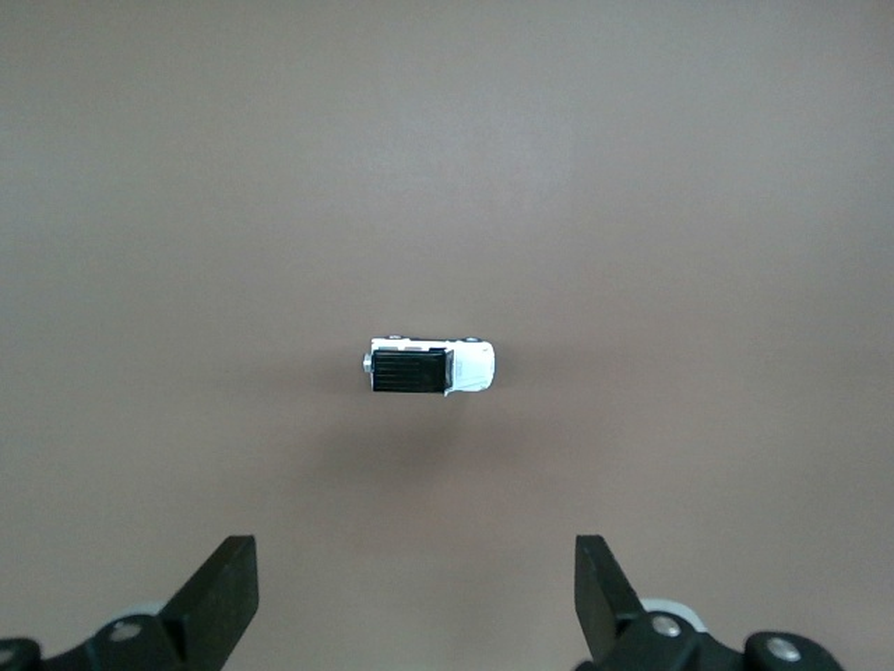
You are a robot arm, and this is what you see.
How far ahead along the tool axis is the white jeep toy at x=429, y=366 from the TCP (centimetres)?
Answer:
About 36.5 cm along the axis.
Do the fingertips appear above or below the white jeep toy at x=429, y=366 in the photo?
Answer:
The fingertips appear below the white jeep toy at x=429, y=366 in the photo.
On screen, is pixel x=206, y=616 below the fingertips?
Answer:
Yes.
